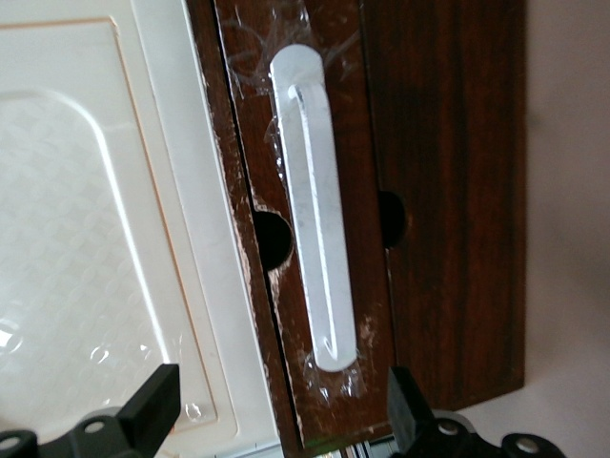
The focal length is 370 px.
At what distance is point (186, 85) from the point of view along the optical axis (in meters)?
0.214

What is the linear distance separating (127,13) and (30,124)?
3.19 inches

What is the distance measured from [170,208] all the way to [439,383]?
24.3cm

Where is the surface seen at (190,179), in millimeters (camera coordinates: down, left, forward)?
(-33, 73, 228)

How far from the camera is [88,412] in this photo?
0.844 feet

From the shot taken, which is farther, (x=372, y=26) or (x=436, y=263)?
(x=436, y=263)

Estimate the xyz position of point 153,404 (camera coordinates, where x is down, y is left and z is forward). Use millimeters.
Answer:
(57, 52, 124)

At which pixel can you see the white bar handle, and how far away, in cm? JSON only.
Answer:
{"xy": [313, 210], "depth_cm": 22.3}

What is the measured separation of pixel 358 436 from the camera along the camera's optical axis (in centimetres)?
28.5

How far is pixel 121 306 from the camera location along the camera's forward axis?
0.243 metres

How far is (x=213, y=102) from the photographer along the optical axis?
0.686 ft

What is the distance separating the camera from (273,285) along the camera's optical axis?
24.2 centimetres

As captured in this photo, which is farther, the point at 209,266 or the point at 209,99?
the point at 209,266

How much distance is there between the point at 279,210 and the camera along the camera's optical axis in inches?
9.05

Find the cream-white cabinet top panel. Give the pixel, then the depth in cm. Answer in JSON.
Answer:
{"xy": [76, 248], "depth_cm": 22.7}

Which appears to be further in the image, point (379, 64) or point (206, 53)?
point (379, 64)

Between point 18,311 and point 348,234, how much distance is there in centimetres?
21.2

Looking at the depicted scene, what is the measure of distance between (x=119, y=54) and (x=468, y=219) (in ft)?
0.805

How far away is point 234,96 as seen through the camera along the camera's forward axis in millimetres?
210
